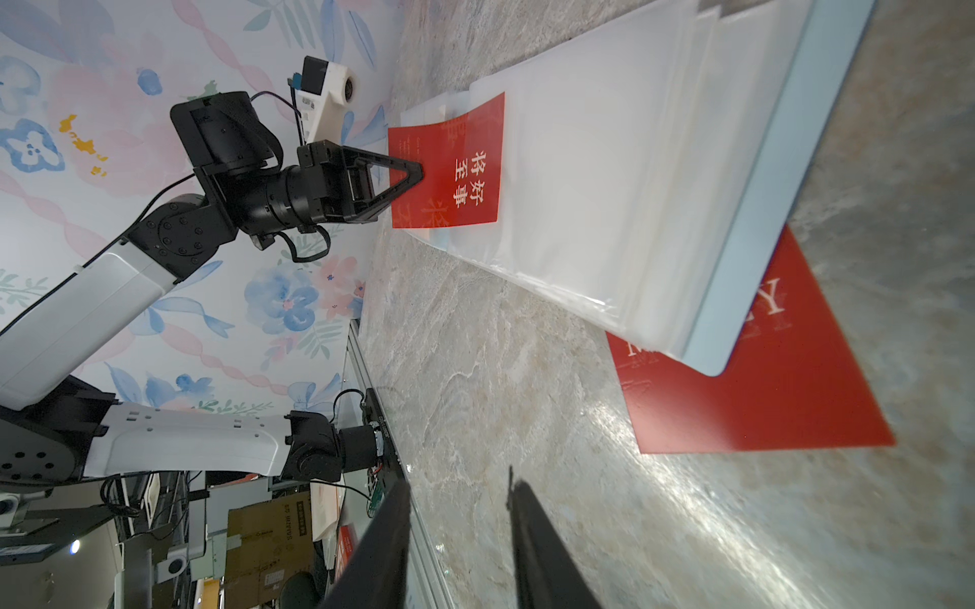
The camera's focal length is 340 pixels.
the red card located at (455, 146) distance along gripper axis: 29 centimeters
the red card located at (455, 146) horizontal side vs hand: left
